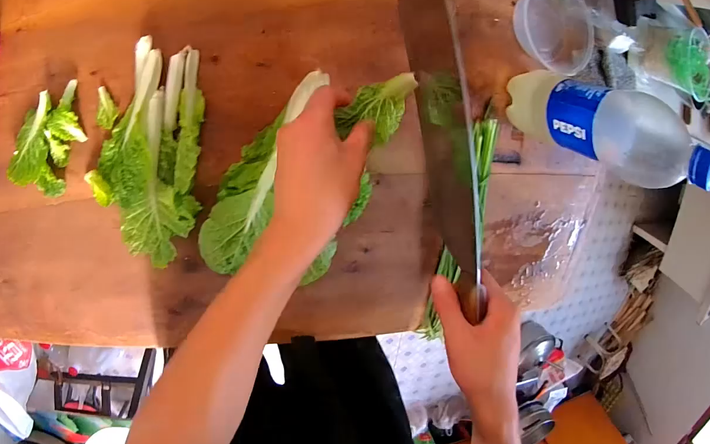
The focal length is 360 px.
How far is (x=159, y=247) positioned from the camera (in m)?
0.335

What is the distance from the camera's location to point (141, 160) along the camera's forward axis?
0.960ft

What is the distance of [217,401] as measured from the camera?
211 millimetres

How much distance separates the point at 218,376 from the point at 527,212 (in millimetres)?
434

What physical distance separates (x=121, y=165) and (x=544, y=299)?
0.639 meters

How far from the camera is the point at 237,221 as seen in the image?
13.83 inches

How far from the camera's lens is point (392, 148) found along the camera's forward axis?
0.384 metres

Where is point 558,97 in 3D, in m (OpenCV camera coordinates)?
(0.196, -0.119, 0.292)

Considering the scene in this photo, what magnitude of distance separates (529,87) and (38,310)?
0.682m

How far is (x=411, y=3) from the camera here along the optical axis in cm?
31.3

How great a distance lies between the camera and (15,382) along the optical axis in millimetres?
565

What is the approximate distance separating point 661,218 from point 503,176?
6.791ft

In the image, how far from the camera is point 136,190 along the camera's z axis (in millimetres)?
302

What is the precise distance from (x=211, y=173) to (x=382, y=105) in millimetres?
179

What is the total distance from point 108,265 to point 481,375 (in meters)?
0.410

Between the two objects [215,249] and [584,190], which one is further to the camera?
[584,190]

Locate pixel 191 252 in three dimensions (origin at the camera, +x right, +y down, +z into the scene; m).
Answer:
(-0.179, 0.033, 0.367)

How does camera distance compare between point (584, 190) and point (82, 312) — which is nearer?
point (82, 312)

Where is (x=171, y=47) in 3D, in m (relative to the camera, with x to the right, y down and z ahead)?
(-0.166, -0.165, 0.277)

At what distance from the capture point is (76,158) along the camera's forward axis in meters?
0.295
